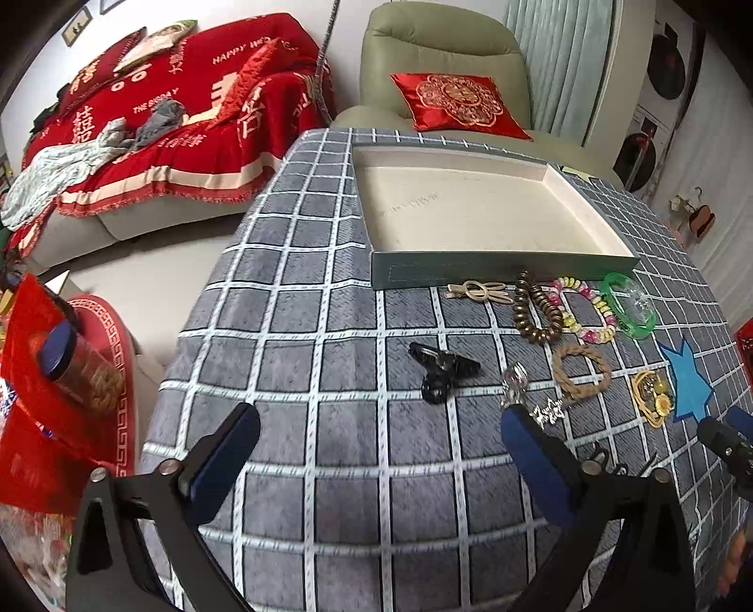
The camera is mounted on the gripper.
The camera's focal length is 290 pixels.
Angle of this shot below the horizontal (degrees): 52
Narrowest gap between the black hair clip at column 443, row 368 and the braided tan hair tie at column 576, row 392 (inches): 2.2
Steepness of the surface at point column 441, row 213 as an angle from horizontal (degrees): 1
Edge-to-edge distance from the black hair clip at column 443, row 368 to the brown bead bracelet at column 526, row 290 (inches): 1.9
